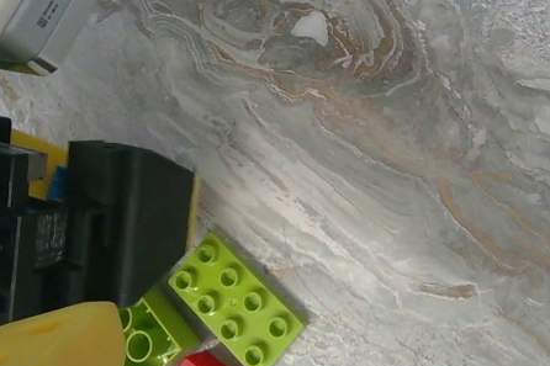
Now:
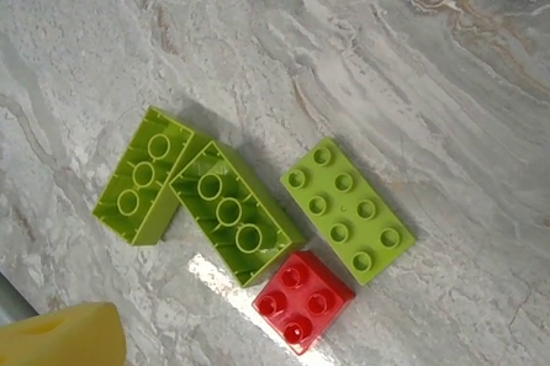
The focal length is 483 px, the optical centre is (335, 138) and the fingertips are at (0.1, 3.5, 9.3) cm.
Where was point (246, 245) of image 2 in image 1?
[136, 354]
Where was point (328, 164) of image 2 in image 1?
[213, 261]
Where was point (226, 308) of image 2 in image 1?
out of view
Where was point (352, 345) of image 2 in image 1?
out of view
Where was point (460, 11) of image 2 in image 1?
[323, 98]
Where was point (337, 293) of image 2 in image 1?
out of view
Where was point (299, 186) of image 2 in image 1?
[186, 287]
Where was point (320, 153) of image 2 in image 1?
[203, 251]
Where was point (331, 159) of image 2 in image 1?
[215, 255]
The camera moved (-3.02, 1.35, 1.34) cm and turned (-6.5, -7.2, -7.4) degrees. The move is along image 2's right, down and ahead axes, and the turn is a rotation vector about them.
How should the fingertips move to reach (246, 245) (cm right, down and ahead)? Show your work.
In image 1: (136, 354)
Lens distortion: small
With the camera's turn undone = (136, 354) rotated by (6.5, 7.2, 7.4) degrees = (190, 262)
Disparity in x = 190 - 246 = -56 px
Pixels from centre = 190 - 335 = -145 px
Depth = (focal length * move right - pixels from centre * move ahead) / disparity = (483 * (-3.02) - (-145) * 1.34) / (-56) = (-1458.66 - (-194.3)) / (-56) = -1264.36 / (-56) = 22.6 cm
Right of the camera = (x - centre x) * depth / focal length = (246 - 335) * 22.6 / 483 = -4.2 cm
Down from the camera = (y - centre y) * depth / focal length = (245 - 138) * 22.6 / 483 = 5.0 cm
From the fingertips = (right, down, depth) - fingertips = (-4.2, 5.0, 22.6) - (0.1, 3.5, 9.3) = (-4.3, 1.5, 13.3) cm
If I closed now, would that point be between the fingertips? no
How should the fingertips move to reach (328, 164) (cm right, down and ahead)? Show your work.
In image 1: (213, 261)
Lens distortion: small
With the camera's turn undone = (213, 261) rotated by (6.5, 7.2, 7.4) degrees = (267, 190)
Disparity in x = 267 - 328 = -61 px
Pixels from centre = 267 - 335 = -68 px
Depth = (focal length * move right - pixels from centre * move ahead) / disparity = (483 * (-3.02) - (-68) * 1.34) / (-61) = (-1458.66 - (-91.12)) / (-61) = -1367.54 / (-61) = 22.4 cm
Right of the camera = (x - centre x) * depth / focal length = (328 - 335) * 22.4 / 483 = -0.3 cm
Down from the camera = (y - centre y) * depth / focal length = (164 - 138) * 22.4 / 483 = 1.2 cm
From the fingertips = (right, down, depth) - fingertips = (-0.3, 1.2, 22.4) - (0.1, 3.5, 9.3) = (-0.4, -2.3, 13.1) cm
If I closed now, would that point be between the fingertips? no
